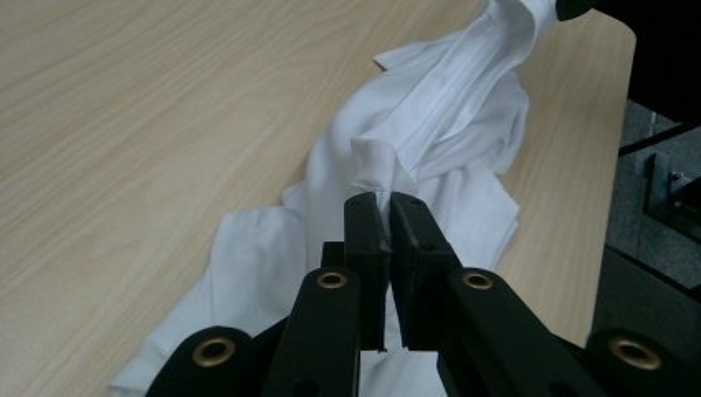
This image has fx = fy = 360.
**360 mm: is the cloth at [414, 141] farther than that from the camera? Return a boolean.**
false

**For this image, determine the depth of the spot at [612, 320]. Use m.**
roughly 0.329 m

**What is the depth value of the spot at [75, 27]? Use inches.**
roughly 9.9 in

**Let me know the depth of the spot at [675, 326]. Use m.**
roughly 0.337 m

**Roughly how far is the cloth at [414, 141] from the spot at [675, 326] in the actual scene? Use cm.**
roughly 36.6 cm

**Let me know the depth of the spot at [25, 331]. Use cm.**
roughly 15.9 cm

